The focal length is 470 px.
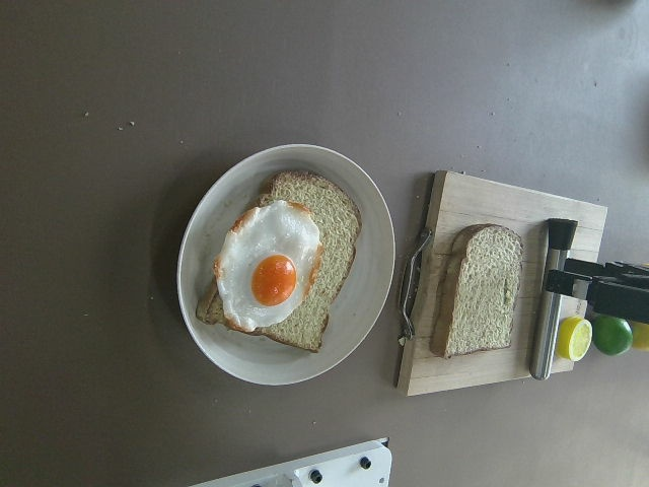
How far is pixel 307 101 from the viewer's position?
1.283 ft

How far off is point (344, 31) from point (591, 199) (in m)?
0.45

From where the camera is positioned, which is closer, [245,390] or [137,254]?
[137,254]

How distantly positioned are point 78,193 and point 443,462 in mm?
503

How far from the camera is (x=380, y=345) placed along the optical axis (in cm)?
48.4

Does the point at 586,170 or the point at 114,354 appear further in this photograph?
the point at 586,170

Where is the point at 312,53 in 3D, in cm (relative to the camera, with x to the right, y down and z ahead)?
(-1.0, -15.8, 38.7)

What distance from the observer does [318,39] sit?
387mm

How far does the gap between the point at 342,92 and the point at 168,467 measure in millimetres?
341

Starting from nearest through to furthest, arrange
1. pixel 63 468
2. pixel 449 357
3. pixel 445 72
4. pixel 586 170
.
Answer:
pixel 63 468, pixel 445 72, pixel 449 357, pixel 586 170

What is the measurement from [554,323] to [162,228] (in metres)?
0.49

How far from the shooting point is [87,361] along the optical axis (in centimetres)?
33.1

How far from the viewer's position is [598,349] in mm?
727

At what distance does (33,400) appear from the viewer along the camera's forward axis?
31.6 centimetres

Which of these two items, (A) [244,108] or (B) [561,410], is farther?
(B) [561,410]

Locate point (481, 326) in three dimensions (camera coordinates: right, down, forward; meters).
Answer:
(0.172, 0.088, 0.519)

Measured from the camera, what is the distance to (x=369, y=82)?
422 mm

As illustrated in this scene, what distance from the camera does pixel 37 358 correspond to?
0.31m

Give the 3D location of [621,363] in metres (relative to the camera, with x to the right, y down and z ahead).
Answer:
(0.501, 0.199, 0.796)

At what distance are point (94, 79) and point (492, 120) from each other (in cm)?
39.7

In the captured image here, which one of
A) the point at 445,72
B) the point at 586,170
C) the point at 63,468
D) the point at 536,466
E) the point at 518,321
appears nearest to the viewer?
the point at 63,468

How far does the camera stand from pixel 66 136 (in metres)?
0.30

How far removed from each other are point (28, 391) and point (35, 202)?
0.414 ft
